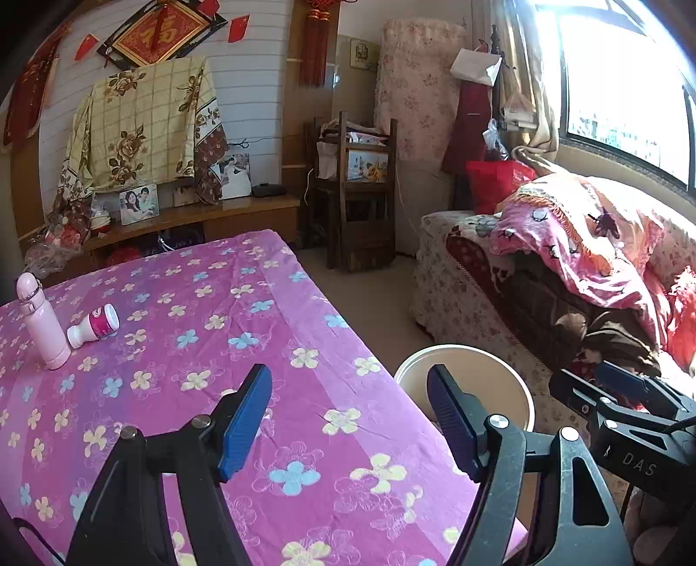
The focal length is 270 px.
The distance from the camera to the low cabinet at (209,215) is 4.0 ft.
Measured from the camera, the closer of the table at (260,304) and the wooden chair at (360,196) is the table.
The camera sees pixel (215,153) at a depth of 3.8 ft.
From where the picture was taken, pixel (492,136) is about 3.2 ft away.
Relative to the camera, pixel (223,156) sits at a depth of 4.0 ft.
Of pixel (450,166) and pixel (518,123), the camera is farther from pixel (450,166).
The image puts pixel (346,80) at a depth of 4.7 ft.
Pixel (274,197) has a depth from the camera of 4.8 ft.
